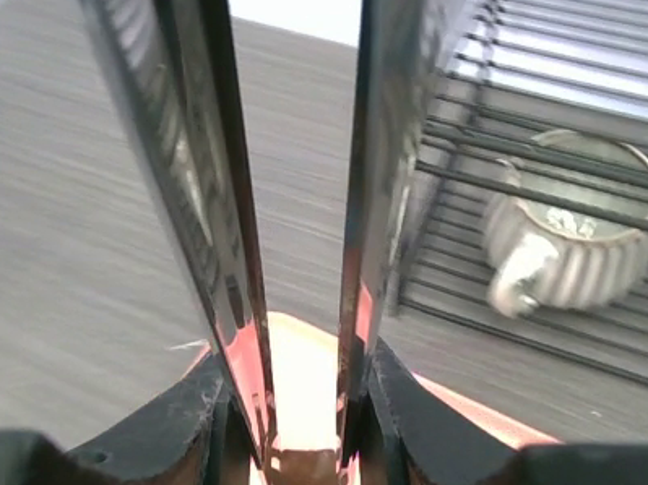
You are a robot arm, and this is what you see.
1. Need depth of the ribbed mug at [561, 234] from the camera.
34.0 centimetres
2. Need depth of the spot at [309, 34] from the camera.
61.4 centimetres
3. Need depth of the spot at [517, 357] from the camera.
39.7 centimetres
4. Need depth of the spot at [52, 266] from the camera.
46.2 centimetres
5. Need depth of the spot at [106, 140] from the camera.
54.0 centimetres
